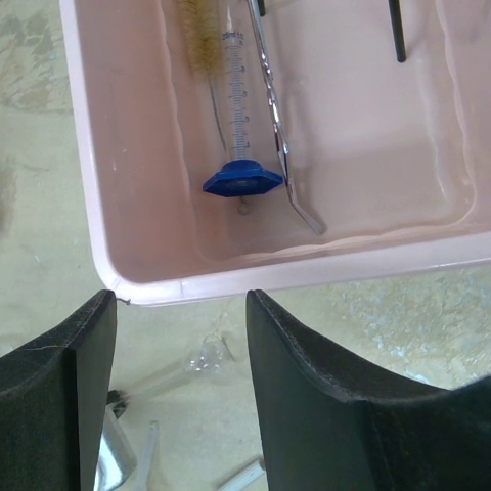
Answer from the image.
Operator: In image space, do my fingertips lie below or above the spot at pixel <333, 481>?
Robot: above
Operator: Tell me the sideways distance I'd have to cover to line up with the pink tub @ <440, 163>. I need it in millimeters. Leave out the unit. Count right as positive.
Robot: 171
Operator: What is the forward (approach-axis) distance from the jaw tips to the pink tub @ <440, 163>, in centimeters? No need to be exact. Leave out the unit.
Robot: 15
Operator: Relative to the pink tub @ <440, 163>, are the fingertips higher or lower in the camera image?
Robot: lower
